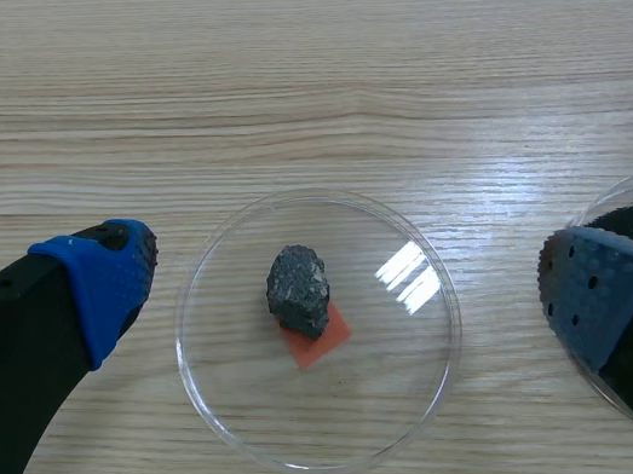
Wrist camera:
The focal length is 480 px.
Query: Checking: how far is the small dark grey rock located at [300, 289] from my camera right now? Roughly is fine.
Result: about 0.15 metres
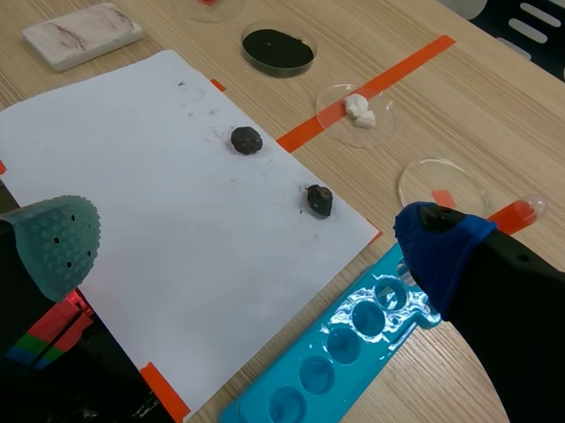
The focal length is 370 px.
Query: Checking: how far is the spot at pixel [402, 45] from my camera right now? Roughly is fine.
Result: about 0.48 metres
